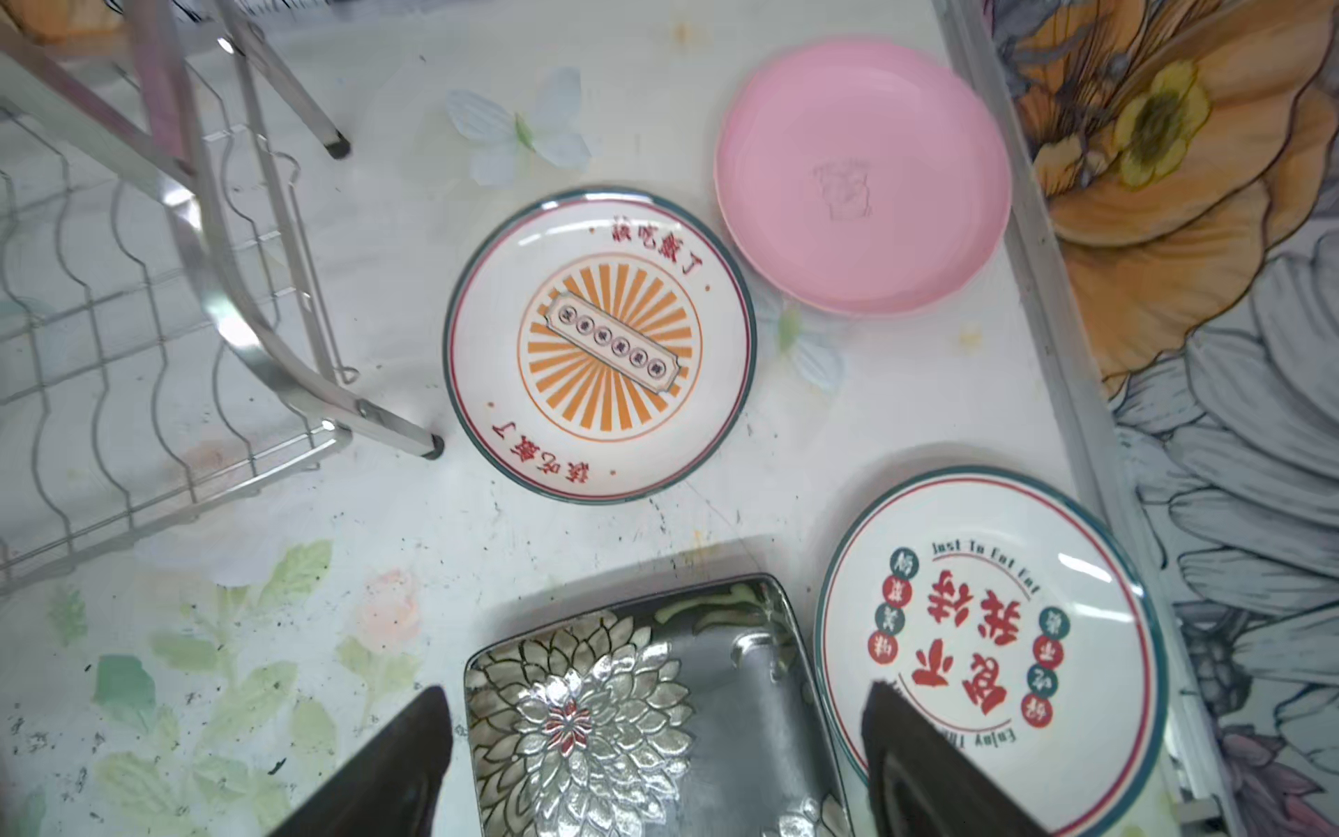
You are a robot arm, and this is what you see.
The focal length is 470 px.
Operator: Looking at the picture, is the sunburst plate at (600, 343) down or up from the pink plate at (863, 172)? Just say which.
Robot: down
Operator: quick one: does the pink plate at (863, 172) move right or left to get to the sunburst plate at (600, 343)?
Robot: left
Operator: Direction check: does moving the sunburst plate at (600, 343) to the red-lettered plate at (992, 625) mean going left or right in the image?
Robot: right
